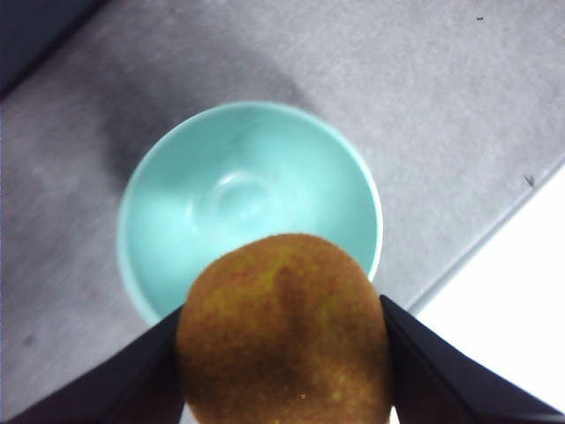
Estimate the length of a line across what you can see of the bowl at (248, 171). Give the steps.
True size ~ 12.1 cm
Edge pixels: (117, 228), (371, 176)
Size in the image = sqrt((371 - 117)**2 + (228 - 176)**2) = 259 px
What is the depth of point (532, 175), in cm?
26.6
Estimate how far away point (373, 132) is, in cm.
24.6
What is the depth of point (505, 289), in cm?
27.0
